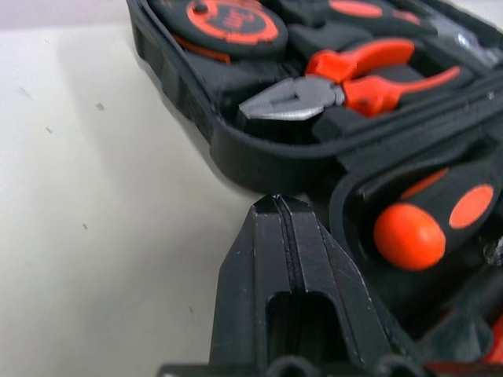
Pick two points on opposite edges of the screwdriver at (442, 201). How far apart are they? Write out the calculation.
Real span: about 2.4 cm
Edge pixels: (425, 178), (469, 237)
Apparent span = sqrt((469 - 425)^2 + (237 - 178)^2) = 74 px
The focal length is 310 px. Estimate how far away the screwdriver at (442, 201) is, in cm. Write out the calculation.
Depth = focal length * real span / apparent span = 310 * 2.4 / 74 = 10.1 cm
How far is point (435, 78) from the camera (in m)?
0.151
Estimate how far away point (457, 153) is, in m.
0.119
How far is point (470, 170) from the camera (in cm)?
11.1
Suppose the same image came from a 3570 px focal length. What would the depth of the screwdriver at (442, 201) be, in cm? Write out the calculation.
Depth = focal length * real span / apparent span = 3570 * 2.4 / 74 = 115.8 cm
